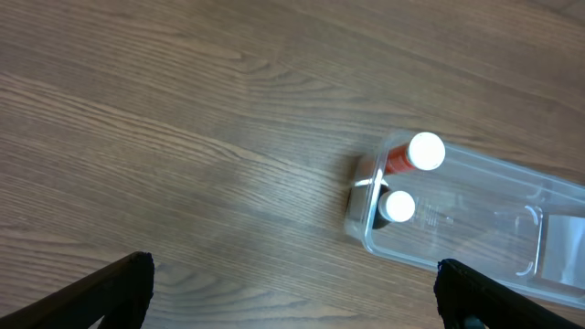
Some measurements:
Estimate how much forward motion is left before the fingertips draw level with the white cap seen at (427, 146). A rough figure will do. 18 centimetres
Estimate how much forward motion is left before the fingertips draw level with the container seen at (498, 218). A rough figure will do. 28 centimetres
can u tell if the container seen at (498, 218) is left or right of gripper Right
Which way, and how far, should the hand shift sideways to be centered on the white cap seen at (427, 146)? A rough figure will do. Right 12 centimetres
